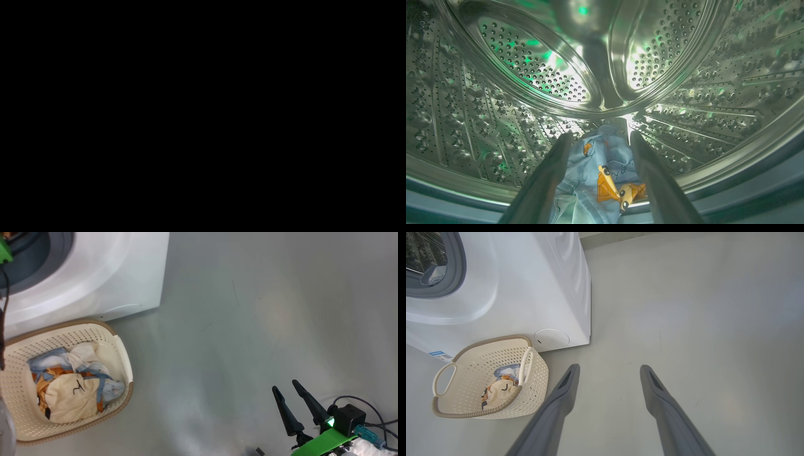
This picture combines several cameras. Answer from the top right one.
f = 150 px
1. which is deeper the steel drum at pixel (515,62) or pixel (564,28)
steel drum at pixel (515,62)
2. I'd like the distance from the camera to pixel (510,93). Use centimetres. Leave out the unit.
37.0
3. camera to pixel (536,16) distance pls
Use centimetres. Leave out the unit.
28.4
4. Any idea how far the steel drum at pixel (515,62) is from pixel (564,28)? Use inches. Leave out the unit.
5.8
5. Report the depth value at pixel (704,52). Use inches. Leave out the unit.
11.8
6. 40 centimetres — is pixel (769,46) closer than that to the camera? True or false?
true
